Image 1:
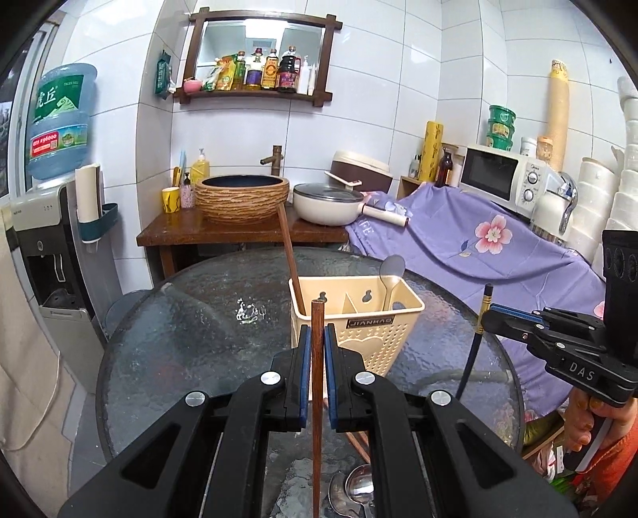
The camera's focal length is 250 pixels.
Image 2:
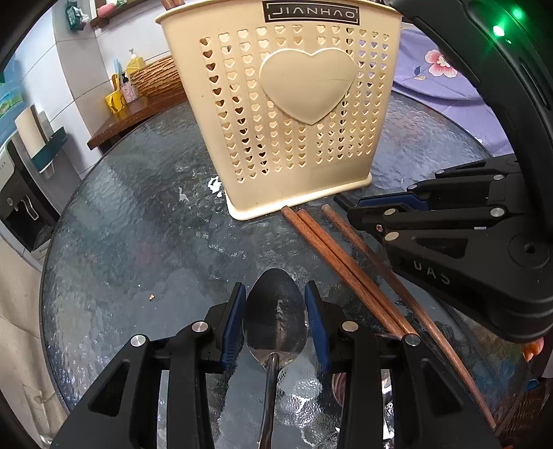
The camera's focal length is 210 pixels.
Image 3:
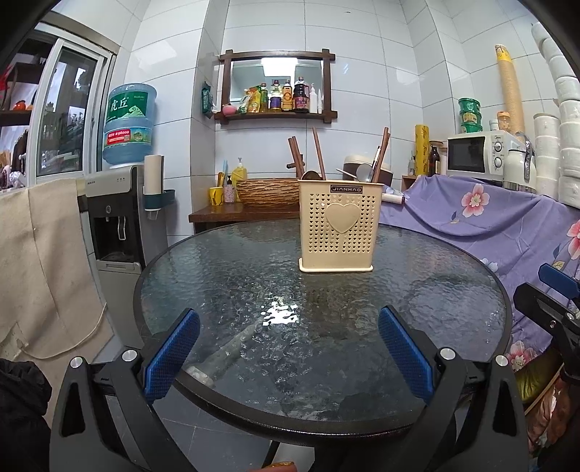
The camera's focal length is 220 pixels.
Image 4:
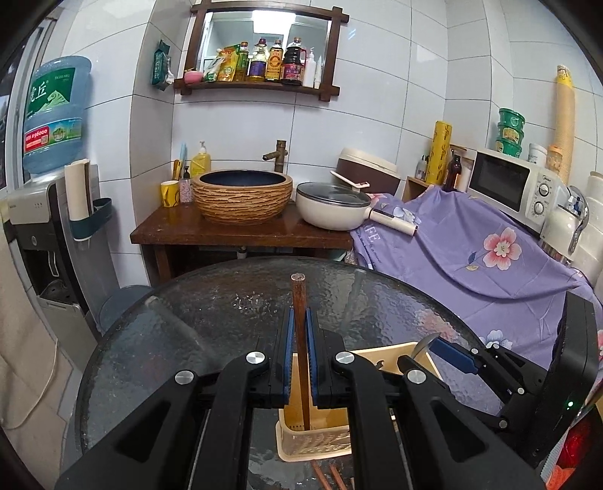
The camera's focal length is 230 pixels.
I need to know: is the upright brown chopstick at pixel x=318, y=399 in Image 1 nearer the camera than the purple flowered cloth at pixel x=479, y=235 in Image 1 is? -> Yes.
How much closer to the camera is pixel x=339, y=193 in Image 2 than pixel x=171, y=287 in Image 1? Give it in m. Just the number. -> 0.303
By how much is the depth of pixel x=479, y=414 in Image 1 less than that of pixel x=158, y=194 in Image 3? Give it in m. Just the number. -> 0.530
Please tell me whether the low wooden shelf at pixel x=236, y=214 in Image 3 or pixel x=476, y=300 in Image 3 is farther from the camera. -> low wooden shelf at pixel x=236, y=214 in Image 3
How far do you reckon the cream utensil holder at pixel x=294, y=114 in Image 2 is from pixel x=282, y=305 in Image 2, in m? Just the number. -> 0.108
